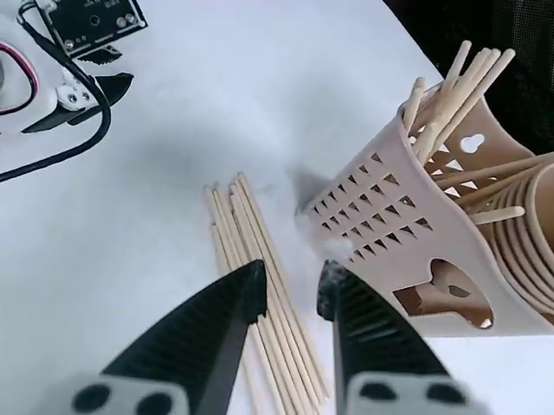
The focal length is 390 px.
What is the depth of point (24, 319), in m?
0.251
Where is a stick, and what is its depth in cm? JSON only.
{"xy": [481, 218], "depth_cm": 19.0}
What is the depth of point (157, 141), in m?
0.329
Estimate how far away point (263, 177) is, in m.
0.351
